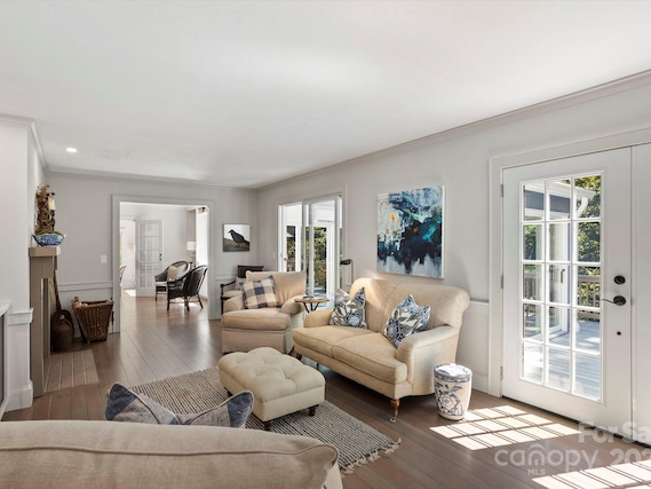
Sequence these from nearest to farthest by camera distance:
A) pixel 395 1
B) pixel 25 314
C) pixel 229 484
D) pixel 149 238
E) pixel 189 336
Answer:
pixel 229 484 < pixel 395 1 < pixel 25 314 < pixel 189 336 < pixel 149 238

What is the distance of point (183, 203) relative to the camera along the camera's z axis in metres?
6.61

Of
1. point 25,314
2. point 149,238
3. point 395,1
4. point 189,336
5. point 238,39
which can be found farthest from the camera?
point 149,238

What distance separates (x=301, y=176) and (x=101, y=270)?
3484 millimetres

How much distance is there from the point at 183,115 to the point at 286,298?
2.74 metres

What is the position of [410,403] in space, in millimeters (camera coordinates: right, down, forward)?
(721, 1352, 3146)

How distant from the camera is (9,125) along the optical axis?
320cm

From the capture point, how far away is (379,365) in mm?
2924

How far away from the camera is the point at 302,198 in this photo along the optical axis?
595 cm

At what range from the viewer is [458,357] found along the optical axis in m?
3.56

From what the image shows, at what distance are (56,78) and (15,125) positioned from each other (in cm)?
116

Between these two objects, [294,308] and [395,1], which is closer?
[395,1]

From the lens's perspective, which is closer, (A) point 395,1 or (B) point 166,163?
(A) point 395,1

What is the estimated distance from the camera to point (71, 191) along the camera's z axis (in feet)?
18.7

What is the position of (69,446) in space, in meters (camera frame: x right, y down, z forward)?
(-0.49, 0.39, 0.72)

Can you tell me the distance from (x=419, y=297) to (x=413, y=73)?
2.02 meters

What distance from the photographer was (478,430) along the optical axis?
2.68 meters

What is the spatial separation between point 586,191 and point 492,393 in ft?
6.10

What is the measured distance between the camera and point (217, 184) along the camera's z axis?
6.85 m

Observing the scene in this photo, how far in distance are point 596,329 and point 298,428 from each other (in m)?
2.30

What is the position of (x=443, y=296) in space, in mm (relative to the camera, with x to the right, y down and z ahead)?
(1081, 472, 3387)

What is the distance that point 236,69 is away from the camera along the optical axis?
2.31 m
